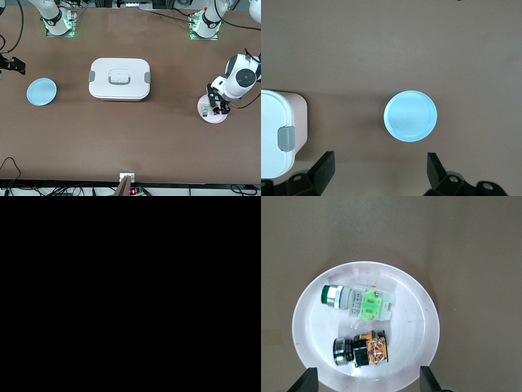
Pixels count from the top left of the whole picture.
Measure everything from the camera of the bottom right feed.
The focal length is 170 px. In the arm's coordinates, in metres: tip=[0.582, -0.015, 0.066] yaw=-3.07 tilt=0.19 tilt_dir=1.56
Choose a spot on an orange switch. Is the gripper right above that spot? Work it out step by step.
Orange switch: at (361, 350)
Going straight down, the gripper lands at: (372, 344)
Error right in the picture ≈ -0.013 m
Error up in the picture ≈ -0.006 m
Picture right, in the arm's axes = (cos(yaw), sin(yaw)) = (cos(-3.07), sin(-3.07)) = (-0.997, -0.072)
Picture up, in the arm's axes = (-sin(yaw), cos(yaw)) = (0.072, -0.997)
Move = error right × picture right + error up × picture up = -0.013 × (-0.997, -0.072) + (-0.006) × (0.072, -0.997) = (0.013, 0.007) m
New position = tip + move = (0.582, -0.015) + (0.013, 0.007) = (0.595, -0.008) m
Length of the move = √(0.013² + 0.007²) = 0.015 m
Lined up (within 0.02 m)? 0.015 < 0.02, so yes
